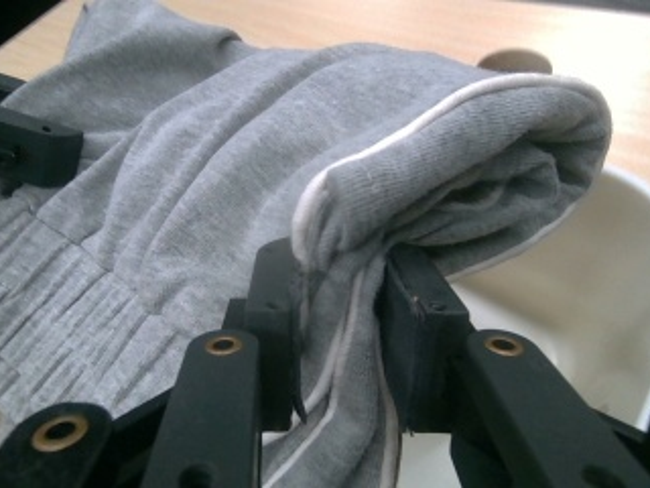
- Depth to pixel (494, 375), please. Answer in centimeters. Just the number.
= 6.4
- Depth of pixel (642, 62) from the viewer in centimeters? Just the number.
= 30.5
- Quick one: pixel (92, 324) or pixel (348, 287), which is farther out from the camera?
= pixel (92, 324)
- Which is at a greater distance from the camera, pixel (342, 141) or pixel (618, 171)?
= pixel (618, 171)
- How far from the camera would you say pixel (307, 139) is in centimeters? Just the number.
= 12.6
- How far apart, point to point, are pixel (348, 287) and pixel (642, 62) in centimeters? Just the number.
= 32.3
- Say how far pixel (307, 139) is from pixel (342, 141). Answer in centimeters. Just the number.
= 1.3
